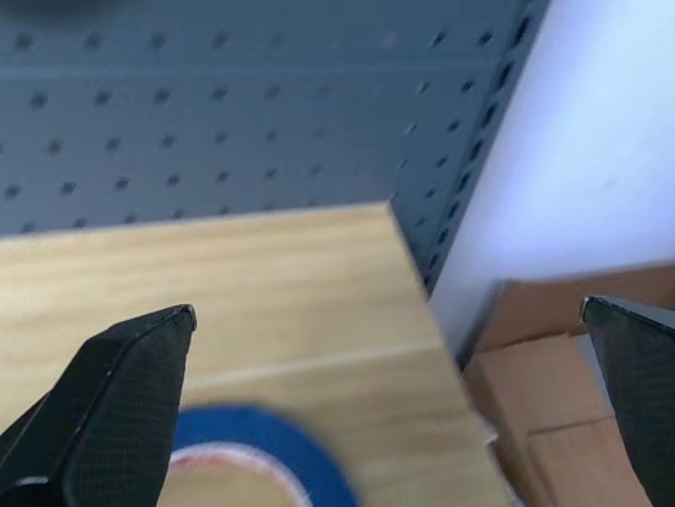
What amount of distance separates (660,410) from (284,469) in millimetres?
171

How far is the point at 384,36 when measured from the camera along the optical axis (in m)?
0.251

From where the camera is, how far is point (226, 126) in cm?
26.3

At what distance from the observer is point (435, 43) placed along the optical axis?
0.865 ft

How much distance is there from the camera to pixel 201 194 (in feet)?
0.949

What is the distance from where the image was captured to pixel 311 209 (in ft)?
1.056

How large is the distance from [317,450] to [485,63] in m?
0.200

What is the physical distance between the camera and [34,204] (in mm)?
263

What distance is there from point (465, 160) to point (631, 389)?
0.258m

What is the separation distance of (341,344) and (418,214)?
11.8cm

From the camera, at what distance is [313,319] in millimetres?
280

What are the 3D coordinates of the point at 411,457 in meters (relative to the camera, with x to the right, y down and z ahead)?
(0.032, 0.088, 0.238)

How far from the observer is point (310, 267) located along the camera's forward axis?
302mm

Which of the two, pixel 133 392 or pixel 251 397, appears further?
pixel 251 397

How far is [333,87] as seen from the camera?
0.265m

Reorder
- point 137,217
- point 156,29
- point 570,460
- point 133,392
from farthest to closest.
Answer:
point 570,460, point 137,217, point 156,29, point 133,392

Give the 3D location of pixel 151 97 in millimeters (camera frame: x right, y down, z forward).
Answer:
(-79, -67, 242)

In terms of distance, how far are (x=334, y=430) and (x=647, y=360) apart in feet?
0.574

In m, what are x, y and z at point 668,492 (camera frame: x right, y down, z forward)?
(0.048, 0.035, 0.079)

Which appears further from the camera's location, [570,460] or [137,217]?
[570,460]

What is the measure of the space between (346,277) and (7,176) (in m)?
0.167

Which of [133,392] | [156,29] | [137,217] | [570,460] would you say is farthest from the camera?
[570,460]

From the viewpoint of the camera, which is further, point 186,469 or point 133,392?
point 186,469
